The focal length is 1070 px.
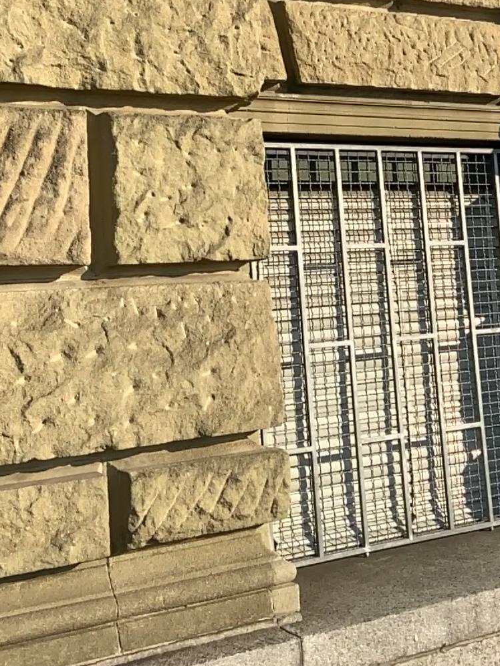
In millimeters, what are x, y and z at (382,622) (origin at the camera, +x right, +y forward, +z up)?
(389, 3217, -840)

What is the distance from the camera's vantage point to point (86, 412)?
9.74 ft

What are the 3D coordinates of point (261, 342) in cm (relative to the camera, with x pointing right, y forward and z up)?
(4, 321, -3)

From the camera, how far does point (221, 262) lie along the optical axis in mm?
3165

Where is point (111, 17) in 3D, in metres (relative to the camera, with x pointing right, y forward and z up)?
(-0.40, 3.04, 0.91)

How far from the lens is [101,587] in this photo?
301cm

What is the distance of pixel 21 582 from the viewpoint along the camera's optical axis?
2.93 meters

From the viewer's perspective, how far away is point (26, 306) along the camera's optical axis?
2.87 meters

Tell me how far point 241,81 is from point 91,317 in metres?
0.89

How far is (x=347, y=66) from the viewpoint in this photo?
12.7ft

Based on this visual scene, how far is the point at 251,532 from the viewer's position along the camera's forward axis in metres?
3.22

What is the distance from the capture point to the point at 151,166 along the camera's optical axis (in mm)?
3065

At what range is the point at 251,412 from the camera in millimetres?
3184
